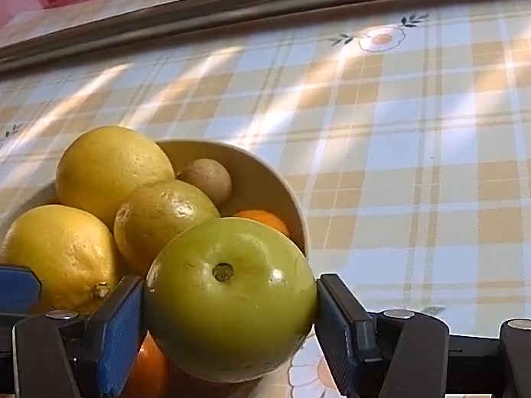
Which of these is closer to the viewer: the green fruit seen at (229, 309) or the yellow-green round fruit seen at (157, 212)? the green fruit
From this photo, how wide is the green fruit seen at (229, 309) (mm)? 40 mm or so.
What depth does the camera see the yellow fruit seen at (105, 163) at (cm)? Somewhere near 27.0 cm.
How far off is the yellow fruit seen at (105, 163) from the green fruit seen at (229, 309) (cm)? ~15.9 cm
